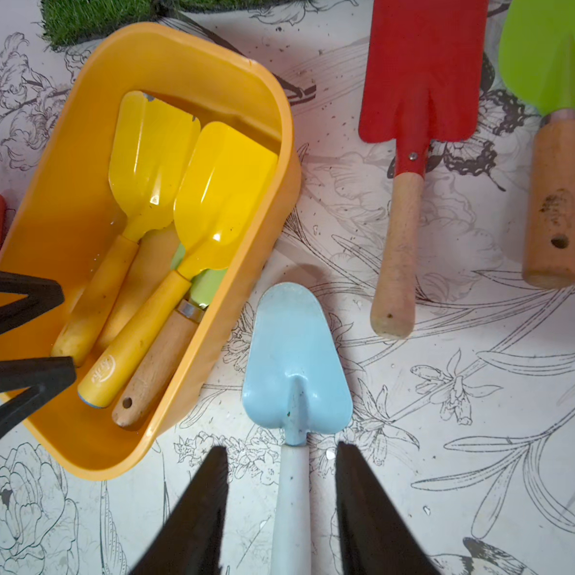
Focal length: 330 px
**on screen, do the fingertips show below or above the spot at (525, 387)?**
below

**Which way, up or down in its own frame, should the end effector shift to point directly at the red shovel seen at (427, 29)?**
up

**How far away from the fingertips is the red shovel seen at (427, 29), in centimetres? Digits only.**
23.4

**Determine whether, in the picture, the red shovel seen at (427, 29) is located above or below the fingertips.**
above

